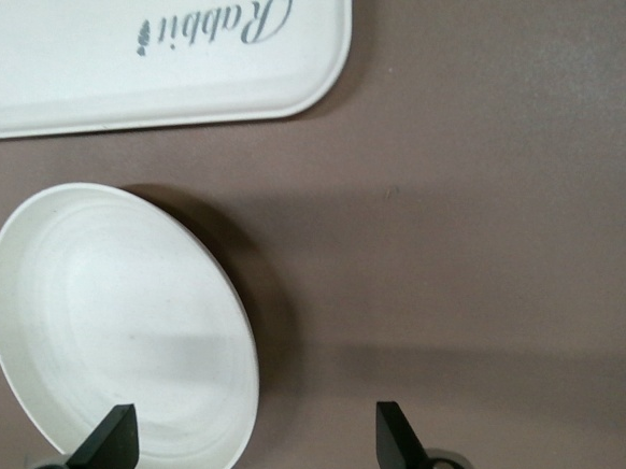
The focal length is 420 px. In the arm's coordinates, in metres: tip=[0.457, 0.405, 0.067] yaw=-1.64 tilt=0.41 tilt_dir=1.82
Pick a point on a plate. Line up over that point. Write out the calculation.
Plate: pixel (121, 323)
Where the gripper would land: (312, 341)
Offset right in the picture ≈ -0.129 m
Offset up in the picture ≈ -0.006 m (as if seen from straight overhead; perspective puts the point's pixel above the landing spot)
Picture right, in the arm's axes = (cos(yaw), sin(yaw)) = (cos(-1.64), sin(-1.64)) = (-0.069, -0.998)
Picture up, in the arm's axes = (-sin(yaw), cos(yaw)) = (0.998, -0.069)
Move = offset right * picture right + offset up * picture up = -0.129 * (-0.069, -0.998) + (-0.006) * (0.998, -0.069) = (0.003, 0.129) m
Target = tip + move = (0.457, 0.405) + (0.003, 0.129) = (0.460, 0.534) m
Length of the move = sqrt(0.003^2 + 0.129^2) = 0.129 m
Lined up before moving (within 0.02 m)? 0.129 >= 0.02, so no
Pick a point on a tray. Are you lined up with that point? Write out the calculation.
Tray: pixel (99, 65)
Where the gripper would land: (312, 341)
Offset right in the picture ≈ -0.121 m
Offset up in the picture ≈ 0.149 m
Picture right, in the arm's axes = (cos(yaw), sin(yaw)) = (cos(-1.64), sin(-1.64)) = (-0.069, -0.998)
Picture up, in the arm's axes = (-sin(yaw), cos(yaw)) = (0.998, -0.069)
Move = offset right * picture right + offset up * picture up = -0.121 * (-0.069, -0.998) + 0.149 * (0.998, -0.069) = (0.157, 0.110) m
Target = tip + move = (0.457, 0.405) + (0.157, 0.110) = (0.614, 0.515) m
Length of the move = sqrt(0.157^2 + 0.110^2) = 0.192 m
Lined up (within 0.02 m)? 0.192 >= 0.02, so no
